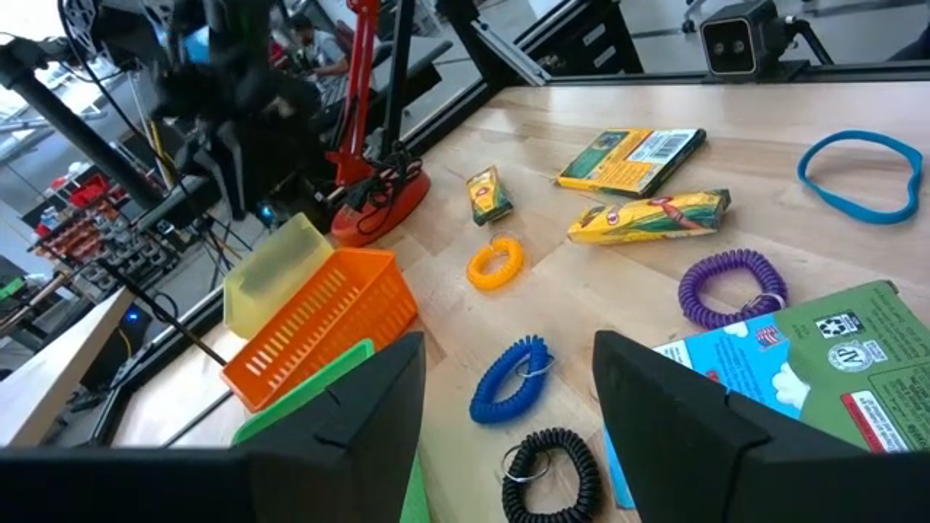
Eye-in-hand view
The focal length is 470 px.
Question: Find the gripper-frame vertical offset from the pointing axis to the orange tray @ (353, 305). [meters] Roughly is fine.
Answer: down by 0.09 meters

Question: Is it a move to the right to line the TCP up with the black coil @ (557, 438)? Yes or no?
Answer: yes

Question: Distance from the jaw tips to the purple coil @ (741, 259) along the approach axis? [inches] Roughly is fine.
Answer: 5 inches

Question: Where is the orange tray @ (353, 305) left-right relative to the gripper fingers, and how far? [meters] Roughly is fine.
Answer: left by 0.10 meters

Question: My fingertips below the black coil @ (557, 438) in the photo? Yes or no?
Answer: no

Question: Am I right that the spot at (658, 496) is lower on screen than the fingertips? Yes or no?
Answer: yes

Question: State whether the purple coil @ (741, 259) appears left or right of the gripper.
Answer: right

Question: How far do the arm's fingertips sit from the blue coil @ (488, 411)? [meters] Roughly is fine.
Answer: 0.17 meters

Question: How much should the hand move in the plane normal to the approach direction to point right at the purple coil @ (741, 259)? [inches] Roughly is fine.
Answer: right by 5 inches / down by 1 inch

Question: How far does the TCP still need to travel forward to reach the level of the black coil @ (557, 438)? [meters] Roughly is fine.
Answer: 0.09 meters

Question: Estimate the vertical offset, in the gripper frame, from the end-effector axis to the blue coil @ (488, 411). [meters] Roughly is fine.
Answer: down by 0.11 meters

